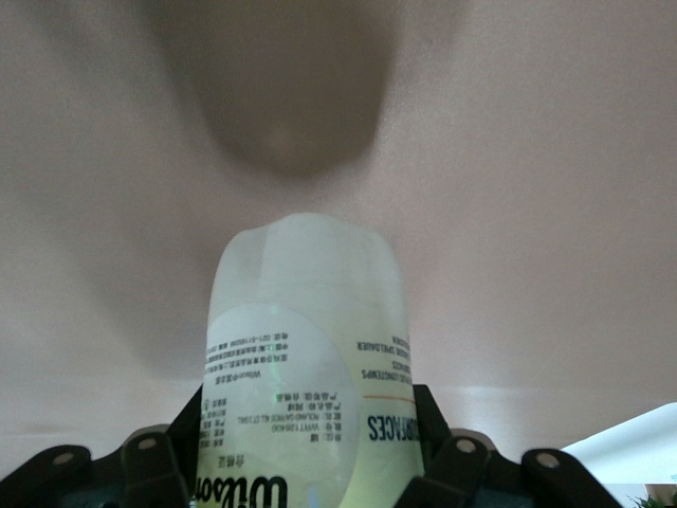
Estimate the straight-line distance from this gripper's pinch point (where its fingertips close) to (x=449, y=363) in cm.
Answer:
24.8

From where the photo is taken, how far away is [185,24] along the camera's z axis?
5.44 inches

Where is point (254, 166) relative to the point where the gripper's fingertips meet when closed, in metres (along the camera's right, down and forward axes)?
(-0.030, -0.105, 0.025)

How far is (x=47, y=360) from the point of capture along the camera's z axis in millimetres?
363

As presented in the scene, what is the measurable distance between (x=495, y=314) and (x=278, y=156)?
20.9cm

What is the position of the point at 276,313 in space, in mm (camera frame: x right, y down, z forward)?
(-19, 16, 118)

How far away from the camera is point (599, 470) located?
35.34 inches

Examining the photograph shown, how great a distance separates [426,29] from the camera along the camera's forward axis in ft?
0.462

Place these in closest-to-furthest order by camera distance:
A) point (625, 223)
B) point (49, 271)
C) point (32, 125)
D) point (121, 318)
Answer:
point (32, 125) → point (625, 223) → point (49, 271) → point (121, 318)

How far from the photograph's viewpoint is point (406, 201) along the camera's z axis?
0.685 ft

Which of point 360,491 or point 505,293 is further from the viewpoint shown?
point 505,293

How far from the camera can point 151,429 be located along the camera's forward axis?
0.137m

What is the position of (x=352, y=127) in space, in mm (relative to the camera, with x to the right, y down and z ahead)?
(5, -55, 173)

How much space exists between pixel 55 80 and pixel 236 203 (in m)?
0.087

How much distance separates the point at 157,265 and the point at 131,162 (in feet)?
0.269

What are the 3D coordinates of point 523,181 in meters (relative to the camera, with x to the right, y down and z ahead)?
(0.088, -0.038, 0.199)

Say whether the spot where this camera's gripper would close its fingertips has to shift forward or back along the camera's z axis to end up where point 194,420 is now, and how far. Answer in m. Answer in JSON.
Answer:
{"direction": "back", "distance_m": 0.036}

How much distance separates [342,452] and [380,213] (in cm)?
13.5

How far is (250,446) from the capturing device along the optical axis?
0.104 meters

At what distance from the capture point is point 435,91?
160 mm

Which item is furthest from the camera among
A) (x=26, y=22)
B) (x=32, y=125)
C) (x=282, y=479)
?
(x=32, y=125)

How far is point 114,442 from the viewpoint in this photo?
0.621 meters

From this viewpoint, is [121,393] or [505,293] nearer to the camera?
[505,293]

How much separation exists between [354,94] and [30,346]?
13.75 inches

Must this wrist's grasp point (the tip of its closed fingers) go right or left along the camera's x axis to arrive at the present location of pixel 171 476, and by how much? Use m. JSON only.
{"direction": "left", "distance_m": 0.028}

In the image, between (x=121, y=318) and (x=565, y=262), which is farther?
(x=121, y=318)

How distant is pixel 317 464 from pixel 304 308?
0.134 ft
